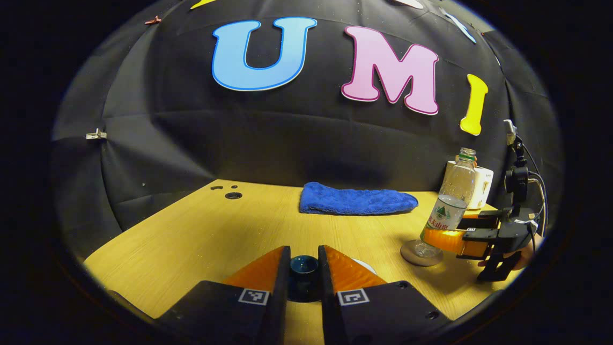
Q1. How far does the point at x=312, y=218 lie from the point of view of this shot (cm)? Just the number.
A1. 41.9

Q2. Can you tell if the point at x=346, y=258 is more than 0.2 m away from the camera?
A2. no

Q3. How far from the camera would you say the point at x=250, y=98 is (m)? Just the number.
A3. 0.449

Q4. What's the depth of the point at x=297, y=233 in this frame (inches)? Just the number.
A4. 13.6

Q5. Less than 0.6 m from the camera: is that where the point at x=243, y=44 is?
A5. yes

